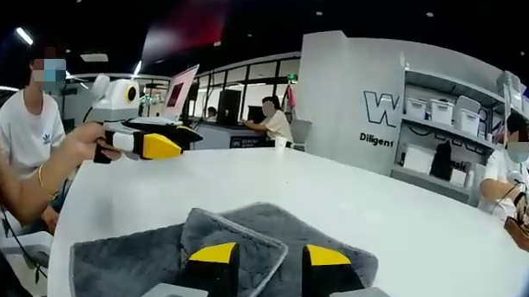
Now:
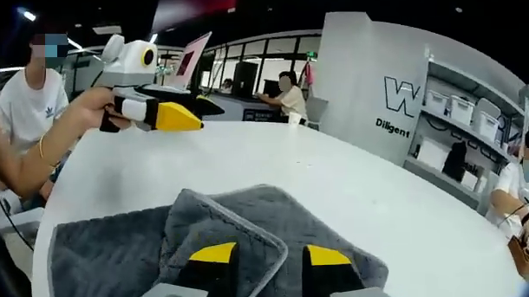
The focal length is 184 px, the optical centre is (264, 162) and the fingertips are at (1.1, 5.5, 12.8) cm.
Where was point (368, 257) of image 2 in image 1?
[358, 251]
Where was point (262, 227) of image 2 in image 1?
[263, 234]
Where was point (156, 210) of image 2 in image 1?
[170, 228]
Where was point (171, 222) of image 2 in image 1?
[186, 236]
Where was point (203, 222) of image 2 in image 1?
[214, 234]
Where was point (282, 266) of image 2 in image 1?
[281, 266]
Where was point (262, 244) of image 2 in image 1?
[265, 246]
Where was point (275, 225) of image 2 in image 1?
[273, 234]
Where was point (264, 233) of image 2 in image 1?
[266, 238]
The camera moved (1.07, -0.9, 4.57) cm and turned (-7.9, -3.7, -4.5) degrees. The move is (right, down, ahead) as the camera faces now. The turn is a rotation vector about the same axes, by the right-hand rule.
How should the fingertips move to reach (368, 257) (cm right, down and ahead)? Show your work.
Same point in image 1: (358, 251)
Lens distortion: large, but it mostly cancels out here
Corrected for the turn = (358, 251) rotated by (7.9, 3.7, 4.5) degrees = (361, 231)
Parallax in y = 231 - 257 = -26 px
Pixels from centre = 231 - 162 = 69 px
Depth = (focal length * move down - pixels from centre * move ahead) / parallax = (184 * (-0.9) - 69 * 4.57) / (-26) = (-165.6 - 315.33) / (-26) = -480.93 / (-26) = 18.5 cm
Right of the camera ≈ 13.4 cm
Down from the camera ≈ 12.2 cm
From the fingertips = (right, down, depth) - fingertips = (13.4, 12.2, 18.5) - (1.1, 5.5, 12.8) = (12.3, 6.7, 5.7) cm
Between the fingers? no
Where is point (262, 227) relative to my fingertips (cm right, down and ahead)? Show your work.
Same point in image 1: (263, 234)
Lens distortion: too large to triangulate
Depth by eye ≈ 22.0 cm
Right of the camera ≈ -0.3 cm
Down from the camera ≈ 8.1 cm
From the fingertips = (right, down, depth) - fingertips = (-0.3, 8.1, 22.0) - (1.1, 5.5, 12.8) = (-1.4, 2.6, 9.2) cm
Between the fingers? no
